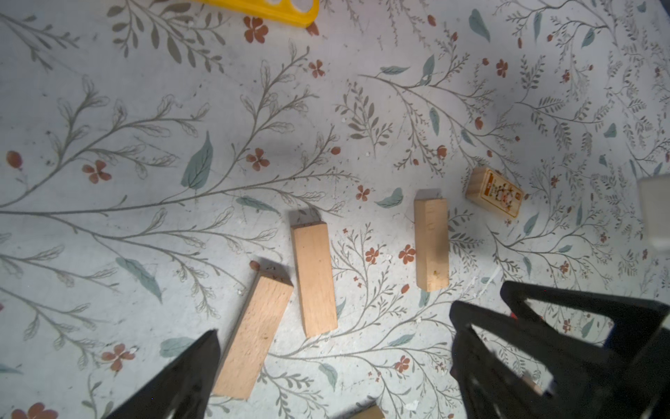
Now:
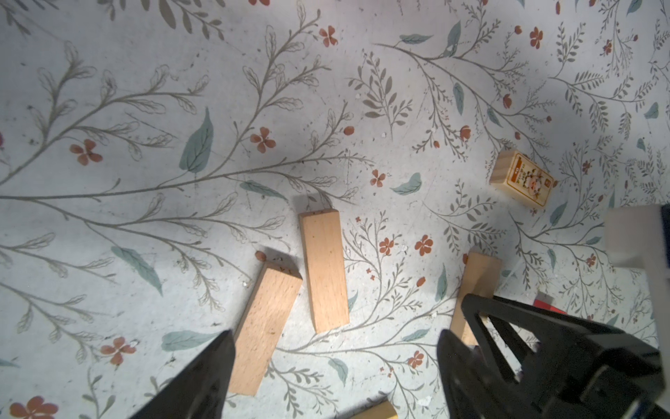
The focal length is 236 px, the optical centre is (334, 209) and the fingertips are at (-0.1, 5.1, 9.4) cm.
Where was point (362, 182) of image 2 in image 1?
[348, 197]
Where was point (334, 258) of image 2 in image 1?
[323, 267]
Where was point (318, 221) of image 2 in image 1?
[307, 232]
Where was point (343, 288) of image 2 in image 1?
[332, 295]
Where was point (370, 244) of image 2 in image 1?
[357, 253]
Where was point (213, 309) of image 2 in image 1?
[209, 316]
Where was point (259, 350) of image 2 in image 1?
[252, 354]
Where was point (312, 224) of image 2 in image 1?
[302, 235]
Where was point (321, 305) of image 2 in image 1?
[311, 311]
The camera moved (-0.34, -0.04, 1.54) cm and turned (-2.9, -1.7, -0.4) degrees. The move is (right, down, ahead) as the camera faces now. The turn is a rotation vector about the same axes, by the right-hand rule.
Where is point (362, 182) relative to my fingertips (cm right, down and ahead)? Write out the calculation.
Same point in image 1: (348, 197)
Lens distortion: small
Corrected for the turn = (348, 197) rotated by (2.9, 1.7, 0.4) degrees = (355, 185)
Shift in x = 355 - 362 = -7 px, too small to triangulate
Estimated depth ≈ 17.2 cm
Right of the camera ≈ 2.0 cm
Down from the camera ≈ -1.8 cm
From the fingertips = (right, down, depth) - fingertips = (2.0, -1.8, 17.2) - (-0.1, 5.1, 9.4) = (2.1, -6.9, 7.8) cm
Would the fingertips close on that exact spot? no
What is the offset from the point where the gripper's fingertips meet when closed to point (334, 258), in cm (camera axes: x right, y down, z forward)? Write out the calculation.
Same point in image 1: (323, 267)
Lens distortion: small
Corrected for the turn = (323, 267) rotated by (2.9, 1.7, 0.4) degrees = (330, 254)
Shift in x = 330 - 334 = -4 px, too small to triangulate
Estimated depth ≈ 15.7 cm
Right of the camera ≈ 0.0 cm
Down from the camera ≈ 3.1 cm
From the fingertips = (right, down, depth) - fingertips = (0.0, 3.1, 15.7) - (-0.1, 5.1, 9.4) = (0.1, -2.0, 6.3) cm
Would the fingertips close on that exact spot? no
